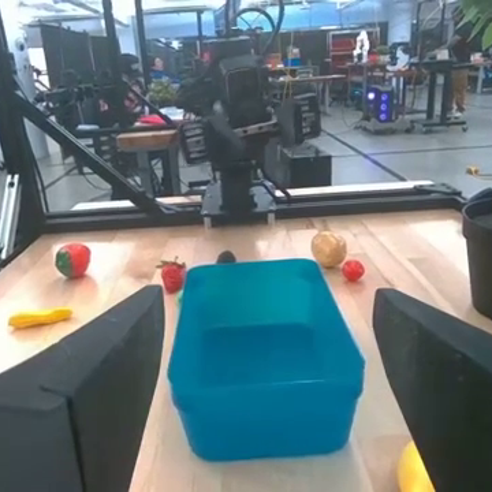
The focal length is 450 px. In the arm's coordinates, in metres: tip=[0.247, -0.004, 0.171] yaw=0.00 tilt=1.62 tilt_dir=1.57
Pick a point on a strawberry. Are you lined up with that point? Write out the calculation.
Strawberry: pixel (171, 267)
Where the gripper would land if it went straight down: below the image
Gap right in the image ≈ -0.086 m
Gap up in the image ≈ 0.409 m
Image right, in the arm's axes = (cos(yaw), sin(yaw)) = (cos(0.00), sin(0.00)) = (1.000, 0.000)
Image up, in the arm's axes = (-sin(yaw), cos(yaw)) = (0.000, 1.000)
Move = gap right × image right + gap up × image up = -0.086 × (1.000, 0.000) + 0.409 × (0.000, 1.000) = (-0.086, 0.409) m
Goal = tip + move = (0.247, -0.004) + (-0.086, 0.409) = (0.161, 0.405) m
Distance to move = √((-0.086)² + 0.409²) = 0.418 m
Lined up (within 0.02 m)? 0.418 ≥ 0.02, so no
